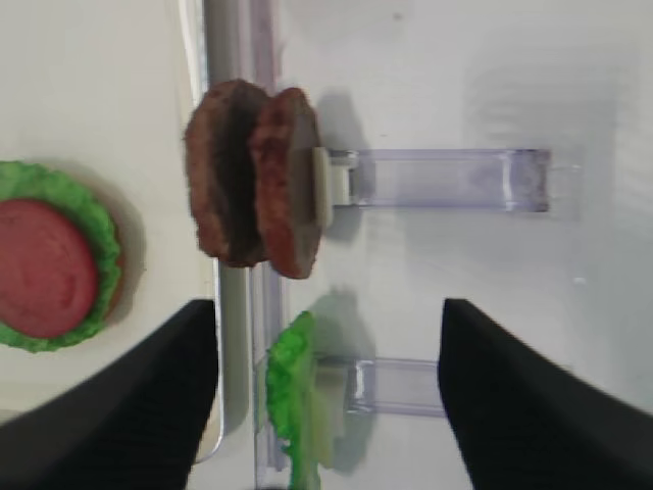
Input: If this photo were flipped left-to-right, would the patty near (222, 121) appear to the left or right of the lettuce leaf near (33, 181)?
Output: left
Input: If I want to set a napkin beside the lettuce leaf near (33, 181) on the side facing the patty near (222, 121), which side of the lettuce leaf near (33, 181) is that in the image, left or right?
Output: right
